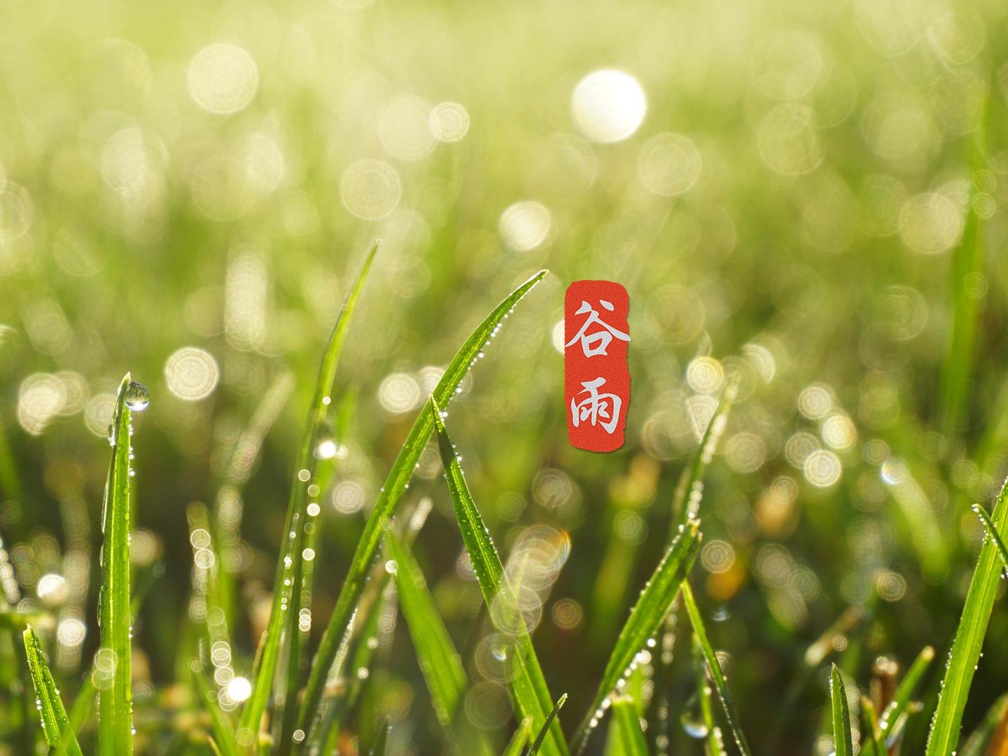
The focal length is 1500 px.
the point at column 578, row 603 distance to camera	24.3 cm
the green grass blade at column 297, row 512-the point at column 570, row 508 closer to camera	the green grass blade at column 297, row 512
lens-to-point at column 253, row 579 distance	24.9 cm
